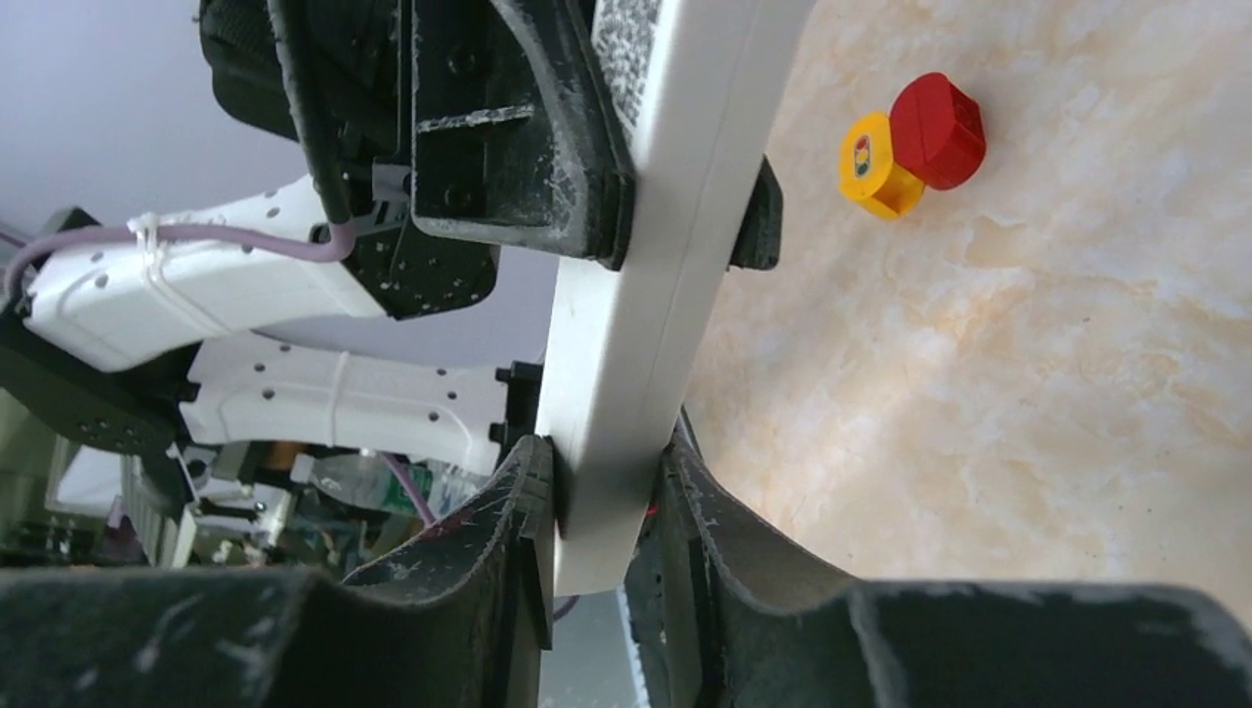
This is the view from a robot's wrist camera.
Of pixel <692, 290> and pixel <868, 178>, pixel <868, 178> is lower.
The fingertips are 22.9 cm off the table.
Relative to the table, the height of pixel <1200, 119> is 0.0 cm.
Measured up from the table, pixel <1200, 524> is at 0.0 cm.
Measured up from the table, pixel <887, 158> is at 3.2 cm.
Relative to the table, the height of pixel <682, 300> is 24.8 cm.
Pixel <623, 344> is 25.2 cm above the table.
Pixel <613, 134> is 26.9 cm above the table.
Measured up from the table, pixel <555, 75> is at 27.8 cm.
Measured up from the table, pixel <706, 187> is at 25.5 cm.
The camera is 30.2 cm above the table.
